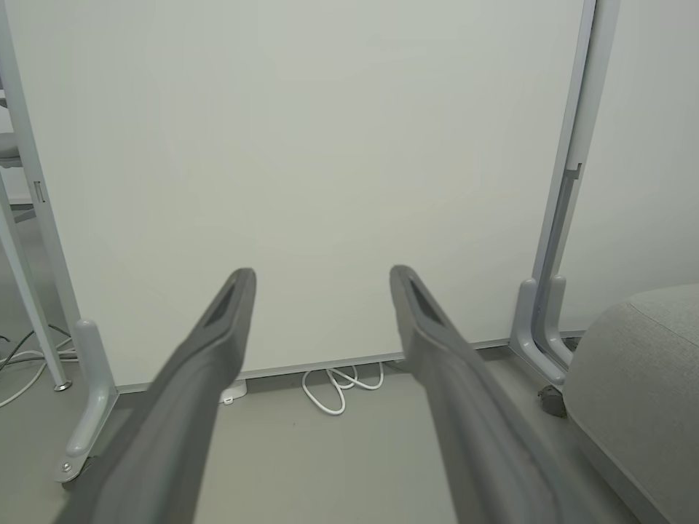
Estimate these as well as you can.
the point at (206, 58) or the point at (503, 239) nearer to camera Going with the point at (206, 58).
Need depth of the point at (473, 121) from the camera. I'd say 670 millimeters.
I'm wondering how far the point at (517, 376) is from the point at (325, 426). I get 485 millimeters.
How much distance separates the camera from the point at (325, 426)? That's 745 millimeters.
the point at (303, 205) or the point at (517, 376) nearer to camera the point at (303, 205)
